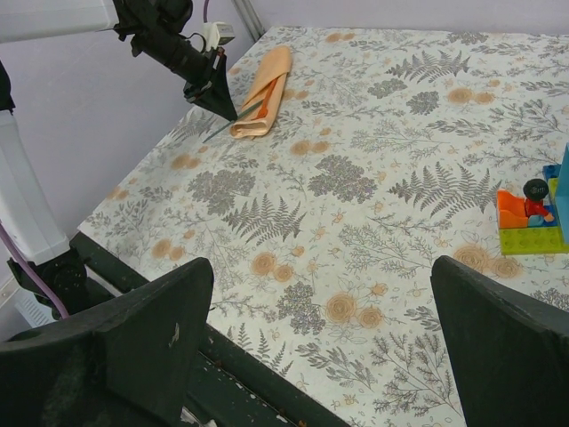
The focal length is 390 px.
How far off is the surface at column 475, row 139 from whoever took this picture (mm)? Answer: approximately 556 mm
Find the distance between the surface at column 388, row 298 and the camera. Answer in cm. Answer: approximately 46.8 cm
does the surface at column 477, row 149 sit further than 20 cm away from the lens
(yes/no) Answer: yes
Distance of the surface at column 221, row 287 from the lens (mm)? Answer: approximately 589 mm
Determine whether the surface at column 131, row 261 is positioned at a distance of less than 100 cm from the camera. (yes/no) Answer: yes
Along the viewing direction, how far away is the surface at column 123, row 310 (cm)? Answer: approximately 9.4 cm
